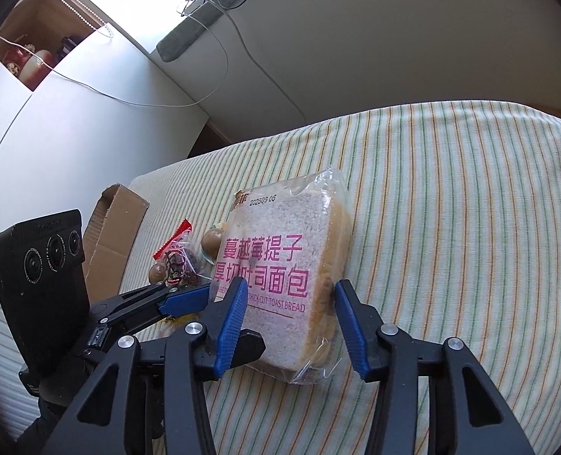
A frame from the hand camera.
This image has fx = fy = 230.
From where the picture was taken, the open cardboard box at (112, 236) is about 28.8 cm away.
In camera coordinates, the spot at pixel (323, 280) has a depth of 10.0 cm.
Comparing the spot at pixel (367, 388) and the spot at pixel (234, 197), the smaller distance from the camera belongs to the spot at pixel (367, 388).
The picture puts the spot at pixel (353, 97) at a depth of 48.3 cm.
Relative to the camera, the spot at pixel (300, 198) sits at a depth of 12.0 cm.
The open cardboard box at (112, 236) and the spot at pixel (305, 197) sit about 31.8 cm from each other.
By my estimate, the spot at pixel (273, 324) is 10.4 cm from the camera.
